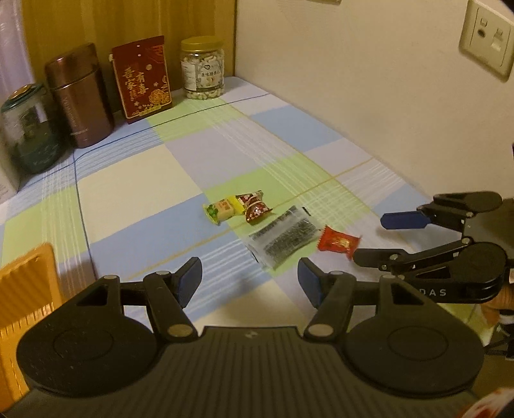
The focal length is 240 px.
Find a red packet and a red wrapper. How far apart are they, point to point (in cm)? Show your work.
Red packet: at (138, 63), depth: about 36.1 cm
Red wrapper: at (334, 241), depth: about 25.6 cm
Offset in the image plane: about 43.4 cm
Depth offset = 36.1 - 25.6 = 10.5 cm
Distance = sqrt(offset in the image plane^2 + depth offset^2) = sqrt(43.4^2 + 10.5^2) = 44.7 cm
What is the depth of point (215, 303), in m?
0.221
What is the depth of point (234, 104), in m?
0.494
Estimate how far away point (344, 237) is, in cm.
25.8
